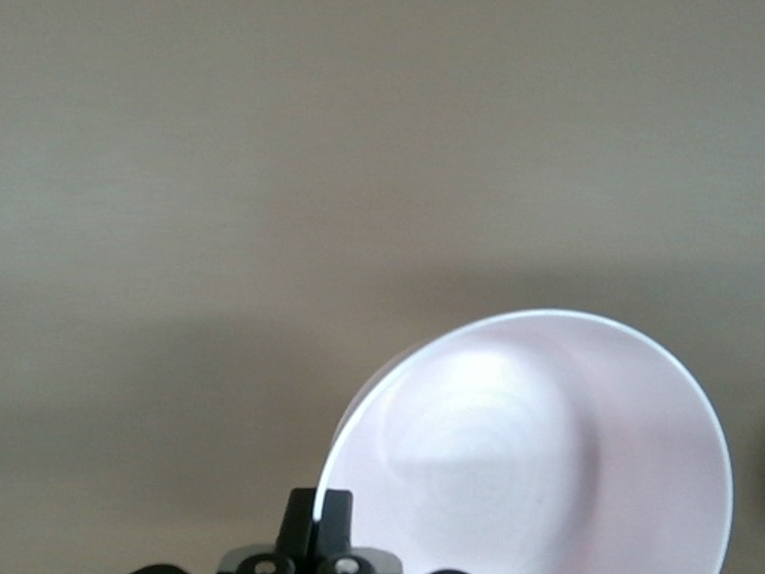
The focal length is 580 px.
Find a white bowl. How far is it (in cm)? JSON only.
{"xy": [537, 451], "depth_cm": 20.1}
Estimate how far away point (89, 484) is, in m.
0.342
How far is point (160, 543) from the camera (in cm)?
35.0
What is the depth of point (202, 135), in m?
0.321
